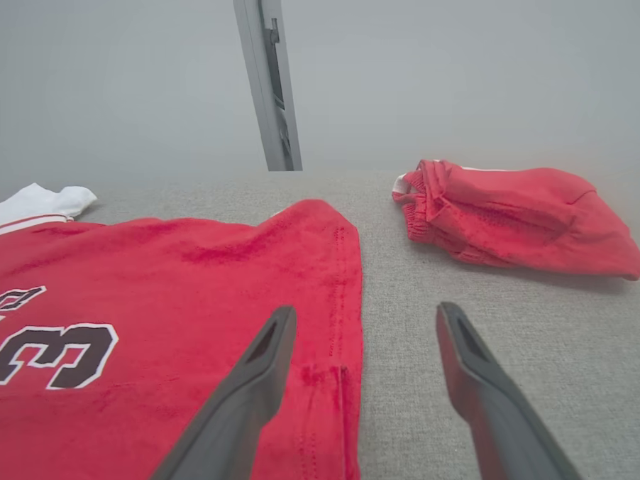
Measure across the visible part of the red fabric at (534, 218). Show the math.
Actual size ≈ 15.6 cm
Edges: (402, 204), (627, 228)
Size in the image = √((627 - 402)² + (228 - 204)²) = 226 px
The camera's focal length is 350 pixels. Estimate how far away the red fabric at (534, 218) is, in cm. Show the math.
Distance from the camera = focal length · actual size / size in the image = 350 · 15.6 / 226 = 24.2 cm
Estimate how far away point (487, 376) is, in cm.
8.0
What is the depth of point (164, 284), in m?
0.238
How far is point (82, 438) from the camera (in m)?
0.161
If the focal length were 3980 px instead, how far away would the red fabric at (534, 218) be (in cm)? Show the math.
Distance from the camera = focal length · actual size / size in the image = 3980 · 15.6 / 226 = 274.7 cm
